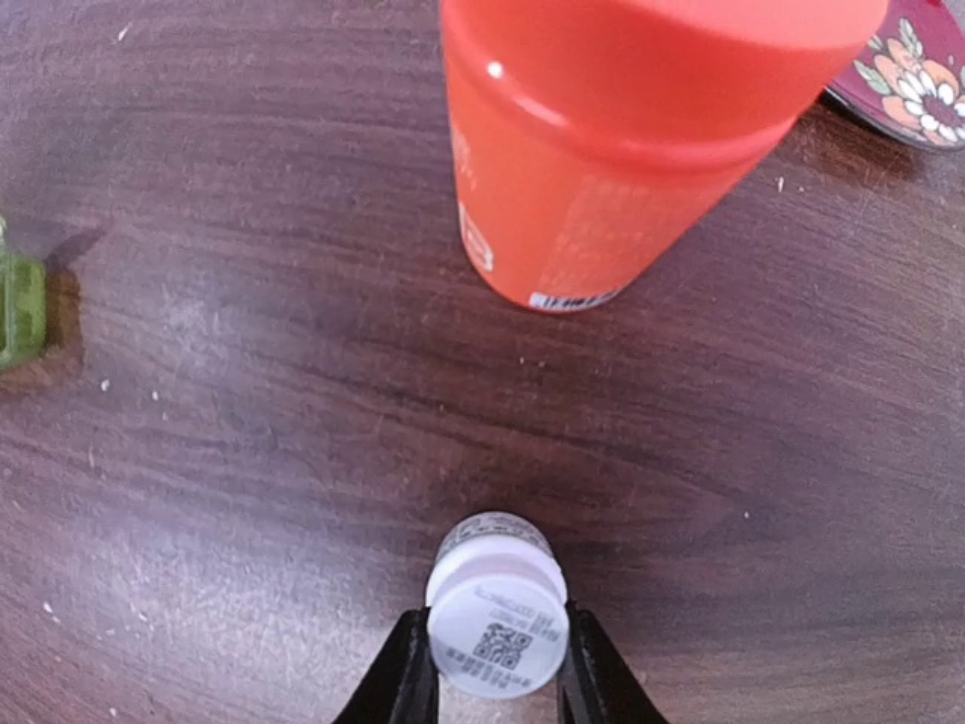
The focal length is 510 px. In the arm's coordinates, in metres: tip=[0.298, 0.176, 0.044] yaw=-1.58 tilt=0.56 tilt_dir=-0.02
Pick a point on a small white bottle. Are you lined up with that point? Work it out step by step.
Small white bottle: pixel (496, 622)
Where the gripper would land: (498, 632)
Error right in the picture ≈ 0.000 m
Error up in the picture ≈ 0.008 m
Picture right, in the arm's axes = (cos(yaw), sin(yaw)) = (cos(-1.58), sin(-1.58)) = (-0.009, -1.000)
Picture up, in the arm's axes = (-sin(yaw), cos(yaw)) = (1.000, -0.009)
Move = error right × picture right + error up × picture up = 0.000 × (-0.009, -1.000) + 0.008 × (1.000, -0.009) = (0.008, 0.000) m
New position = tip + move = (0.298, 0.176) + (0.008, 0.000) = (0.306, 0.176) m
Distance to move = √(0.008² + 0.000²) = 0.008 m
Lined up (within 0.02 m)? 0.008 < 0.02, so yes
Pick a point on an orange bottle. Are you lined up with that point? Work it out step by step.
Orange bottle: pixel (634, 136)
Where the gripper would land: (498, 632)
Error right in the picture ≈ 0.015 m
Error up in the picture ≈ 0.070 m
Picture right, in the arm's axes = (cos(yaw), sin(yaw)) = (cos(-1.58), sin(-1.58)) = (-0.009, -1.000)
Picture up, in the arm's axes = (-sin(yaw), cos(yaw)) = (1.000, -0.009)
Move = error right × picture right + error up × picture up = 0.015 × (-0.009, -1.000) + 0.070 × (1.000, -0.009) = (0.070, -0.016) m
New position = tip + move = (0.298, 0.176) + (0.070, -0.016) = (0.368, 0.160) m
Distance to move = √(0.070² + (-0.016)²) = 0.072 m
Lined up (within 0.02 m)? 0.072 ≥ 0.02, so no
